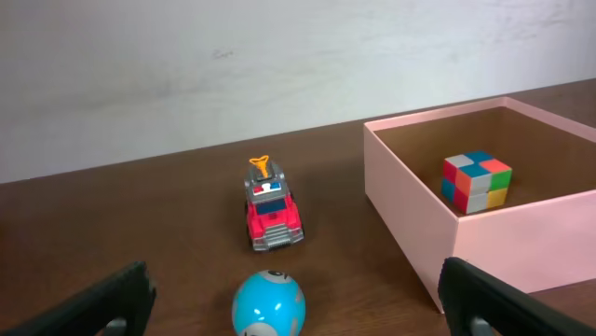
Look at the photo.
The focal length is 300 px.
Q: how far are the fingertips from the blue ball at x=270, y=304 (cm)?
Around 14.9 centimetres to the blue ball at x=270, y=304.
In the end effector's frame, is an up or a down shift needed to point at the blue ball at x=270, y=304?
It's down.
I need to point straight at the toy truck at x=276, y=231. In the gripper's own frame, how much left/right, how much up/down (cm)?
You'd move 2.4 centimetres to the left and 13.3 centimetres down.
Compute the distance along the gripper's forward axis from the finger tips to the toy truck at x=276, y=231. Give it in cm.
Roughly 19.3 centimetres.
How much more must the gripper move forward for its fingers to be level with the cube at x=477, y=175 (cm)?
22.2 centimetres in the pointing direction.
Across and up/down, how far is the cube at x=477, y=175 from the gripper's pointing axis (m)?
The alignment correction needed for the cube at x=477, y=175 in the gripper's own frame is 0.196 metres to the right and 0.079 metres down.
